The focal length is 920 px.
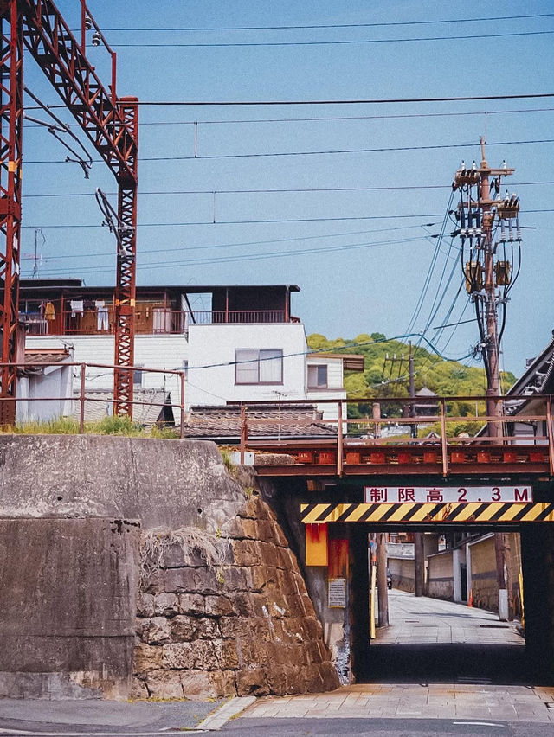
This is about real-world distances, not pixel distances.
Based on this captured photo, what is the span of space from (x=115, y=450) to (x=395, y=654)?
15336 millimetres

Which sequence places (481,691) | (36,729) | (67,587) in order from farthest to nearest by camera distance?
(481,691), (67,587), (36,729)

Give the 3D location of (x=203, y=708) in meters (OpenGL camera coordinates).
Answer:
(-1.17, -5.46, -14.78)

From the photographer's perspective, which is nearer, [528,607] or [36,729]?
[36,729]

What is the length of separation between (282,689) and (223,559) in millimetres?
2589

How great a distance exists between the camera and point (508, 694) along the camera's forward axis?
1792cm

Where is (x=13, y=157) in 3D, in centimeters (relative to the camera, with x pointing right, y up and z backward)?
(-567, 453, -1980)

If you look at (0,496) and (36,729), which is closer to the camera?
(36,729)

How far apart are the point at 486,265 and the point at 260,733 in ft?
83.7

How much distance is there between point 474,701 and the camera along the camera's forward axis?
16.7 meters

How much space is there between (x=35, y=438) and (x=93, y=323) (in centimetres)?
3514

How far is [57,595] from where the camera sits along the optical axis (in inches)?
599

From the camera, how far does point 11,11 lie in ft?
66.6

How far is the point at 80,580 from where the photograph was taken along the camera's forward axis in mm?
15297

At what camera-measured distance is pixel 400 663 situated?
25.5 metres

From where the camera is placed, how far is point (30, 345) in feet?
158

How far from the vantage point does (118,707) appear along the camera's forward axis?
14.5 metres

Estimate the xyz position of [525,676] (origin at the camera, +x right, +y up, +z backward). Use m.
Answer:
(5.87, -7.30, -21.78)

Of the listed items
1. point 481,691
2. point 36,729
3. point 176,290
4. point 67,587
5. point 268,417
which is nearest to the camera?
point 36,729

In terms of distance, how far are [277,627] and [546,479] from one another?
627 centimetres

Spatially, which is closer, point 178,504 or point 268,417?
point 178,504

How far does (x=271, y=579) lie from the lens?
57.1ft

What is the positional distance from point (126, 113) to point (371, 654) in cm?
1802
